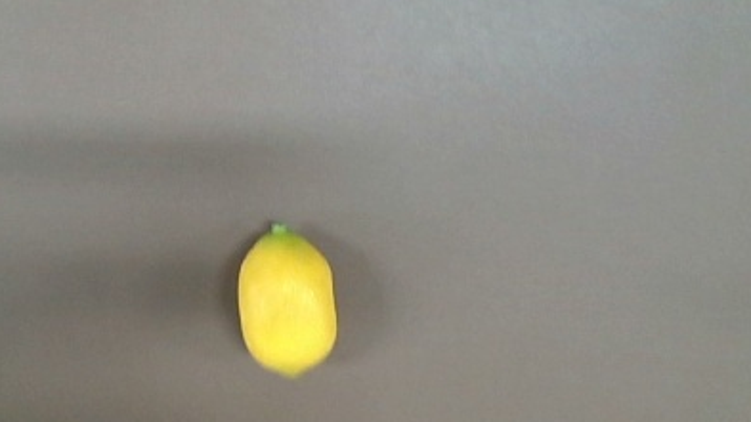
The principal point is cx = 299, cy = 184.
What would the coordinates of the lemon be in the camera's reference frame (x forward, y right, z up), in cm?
42.7, -0.7, -7.3

